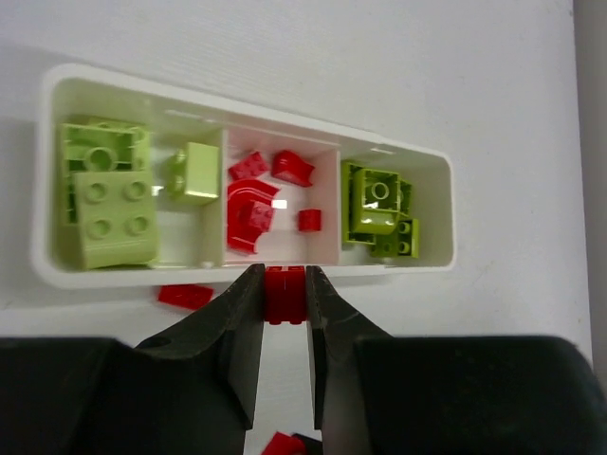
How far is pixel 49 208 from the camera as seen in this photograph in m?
0.154

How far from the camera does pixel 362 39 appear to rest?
1.136 feet

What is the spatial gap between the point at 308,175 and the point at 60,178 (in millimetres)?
167

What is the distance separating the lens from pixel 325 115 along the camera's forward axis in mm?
316

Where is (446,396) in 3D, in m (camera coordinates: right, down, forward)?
(0.012, 0.014, 0.031)

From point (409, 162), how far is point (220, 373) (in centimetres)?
27.9

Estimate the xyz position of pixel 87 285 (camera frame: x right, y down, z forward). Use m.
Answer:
(-0.094, 0.023, 0.159)

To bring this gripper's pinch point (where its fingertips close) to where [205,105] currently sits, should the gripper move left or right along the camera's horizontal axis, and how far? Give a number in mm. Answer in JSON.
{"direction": "left", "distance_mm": 47}

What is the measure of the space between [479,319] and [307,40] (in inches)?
13.65

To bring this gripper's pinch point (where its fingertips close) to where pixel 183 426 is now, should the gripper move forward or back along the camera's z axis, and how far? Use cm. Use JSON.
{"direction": "back", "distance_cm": 9.5}

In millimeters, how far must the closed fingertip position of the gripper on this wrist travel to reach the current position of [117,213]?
84

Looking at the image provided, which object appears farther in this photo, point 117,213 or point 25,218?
point 25,218

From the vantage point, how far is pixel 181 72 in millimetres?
249

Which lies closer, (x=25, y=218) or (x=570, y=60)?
(x=25, y=218)

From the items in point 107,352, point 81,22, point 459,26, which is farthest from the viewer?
point 459,26

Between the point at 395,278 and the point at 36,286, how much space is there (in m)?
0.277

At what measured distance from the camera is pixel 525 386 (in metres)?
0.031

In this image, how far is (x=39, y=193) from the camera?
151 millimetres

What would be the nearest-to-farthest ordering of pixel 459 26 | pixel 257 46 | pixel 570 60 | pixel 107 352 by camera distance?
pixel 107 352, pixel 257 46, pixel 459 26, pixel 570 60

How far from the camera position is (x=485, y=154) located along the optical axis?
45.1cm

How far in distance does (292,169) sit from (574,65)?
63.8 centimetres

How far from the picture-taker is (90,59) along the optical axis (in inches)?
8.64

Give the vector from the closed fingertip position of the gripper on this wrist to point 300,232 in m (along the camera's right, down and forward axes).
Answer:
(0.002, -0.016, 0.140)

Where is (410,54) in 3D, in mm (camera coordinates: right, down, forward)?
(109, -186, 383)

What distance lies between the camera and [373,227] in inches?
11.30

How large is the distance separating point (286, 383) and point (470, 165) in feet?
1.056

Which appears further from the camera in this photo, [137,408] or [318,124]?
[318,124]
